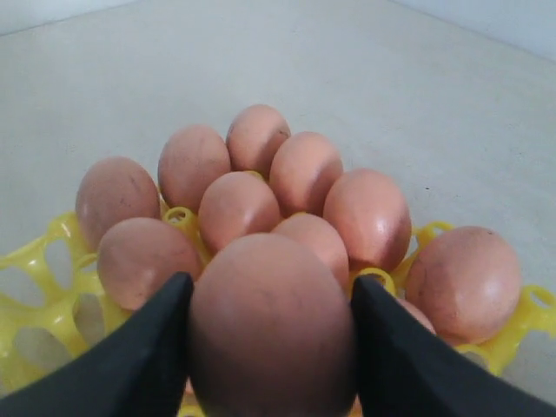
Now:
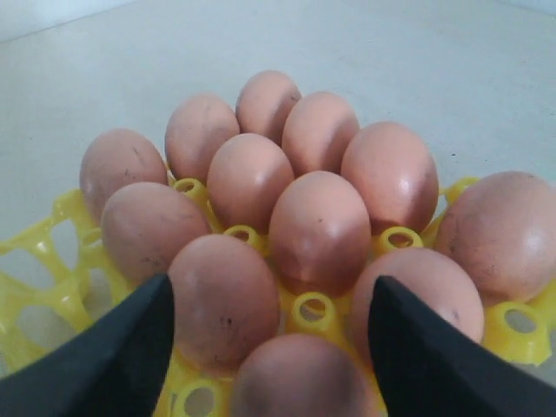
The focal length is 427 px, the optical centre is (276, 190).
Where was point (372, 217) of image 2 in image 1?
[350, 256]
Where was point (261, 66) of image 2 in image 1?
[250, 84]
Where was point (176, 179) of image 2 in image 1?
[168, 206]
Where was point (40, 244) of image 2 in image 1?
[33, 262]
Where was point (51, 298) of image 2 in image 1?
[46, 320]
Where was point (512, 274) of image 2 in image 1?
[471, 320]
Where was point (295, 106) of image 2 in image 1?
[284, 143]
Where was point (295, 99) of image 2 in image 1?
[284, 133]
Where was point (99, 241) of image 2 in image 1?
[93, 266]
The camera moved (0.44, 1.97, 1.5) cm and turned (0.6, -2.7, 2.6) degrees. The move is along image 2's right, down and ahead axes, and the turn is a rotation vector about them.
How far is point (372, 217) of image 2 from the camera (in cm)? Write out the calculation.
In image 1: (350, 256)
Lens distortion: small
With the camera's turn undone = (350, 256) rotated by (-0.6, 2.7, -2.6) degrees = (374, 257)
Parallax in y = 257 - 217 = 40 px
Pixels from centre = 257 - 190 = 67 px
Depth = (focal length · move down - pixels from centre · move ahead) / parallax = (427 · 1.97 - 67 · 1.5) / 40 = (841.19 - 100.5) / 40 = 740.69 / 40 = 18.5 cm
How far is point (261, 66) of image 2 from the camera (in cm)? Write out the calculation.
In image 1: (250, 84)
Lens distortion: small
With the camera's turn undone = (250, 84) rotated by (-0.6, 2.7, -2.6) degrees = (266, 90)
Parallax in y = 90 - 66 = 24 px
Pixels from centre = 90 - 190 = -100 px
Depth = (focal length · move down - pixels from centre · move ahead) / parallax = (427 · 1.97 - (-100) · 1.5) / 24 = (841.19 - (-150)) / 24 = 991.19 / 24 = 41.3 cm
